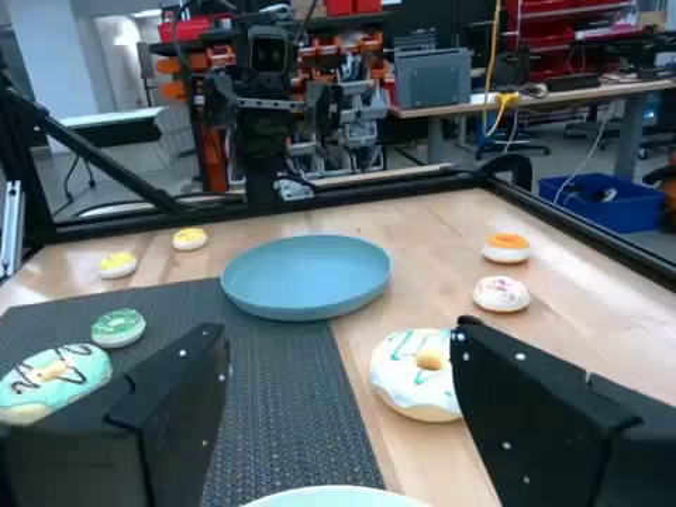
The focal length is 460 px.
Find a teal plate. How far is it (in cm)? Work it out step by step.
Position in the image: (307, 276)
Edge pixels: (221, 278), (387, 278)
Size in the image = 387 - 221 = 166 px
Actual size ≈ 17.7 cm
Depth = focal length × actual size / size in the image = 460 × 17.7 / 166 = 49.0 cm
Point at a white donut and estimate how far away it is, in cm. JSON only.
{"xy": [416, 389], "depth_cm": 29.3}
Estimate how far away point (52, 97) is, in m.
4.203
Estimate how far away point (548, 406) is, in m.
0.070
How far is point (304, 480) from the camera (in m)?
0.265
